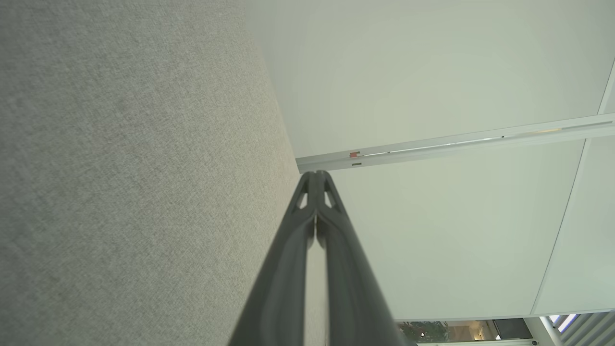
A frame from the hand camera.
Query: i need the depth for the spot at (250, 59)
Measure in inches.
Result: 13.4 inches
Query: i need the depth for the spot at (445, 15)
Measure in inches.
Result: 23.0 inches
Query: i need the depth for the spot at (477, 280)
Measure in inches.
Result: 39.8 inches
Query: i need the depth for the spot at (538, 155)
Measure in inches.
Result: 28.4 inches
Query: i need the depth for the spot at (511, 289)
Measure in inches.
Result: 39.5 inches
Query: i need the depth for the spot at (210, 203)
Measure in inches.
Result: 8.7 inches
